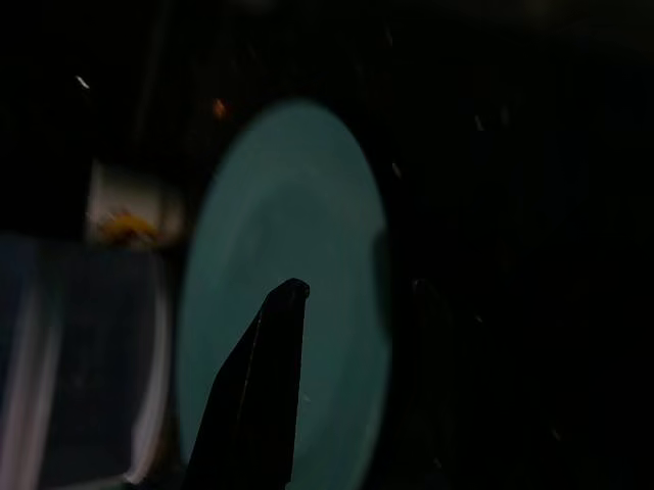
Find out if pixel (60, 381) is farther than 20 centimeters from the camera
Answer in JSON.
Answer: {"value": true}
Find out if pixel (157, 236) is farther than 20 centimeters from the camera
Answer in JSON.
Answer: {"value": true}
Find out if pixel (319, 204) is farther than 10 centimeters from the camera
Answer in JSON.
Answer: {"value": true}
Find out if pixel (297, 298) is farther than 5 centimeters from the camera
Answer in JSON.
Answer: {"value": true}
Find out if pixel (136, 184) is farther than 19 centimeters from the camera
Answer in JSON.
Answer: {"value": true}
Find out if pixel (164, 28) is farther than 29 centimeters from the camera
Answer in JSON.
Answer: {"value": true}
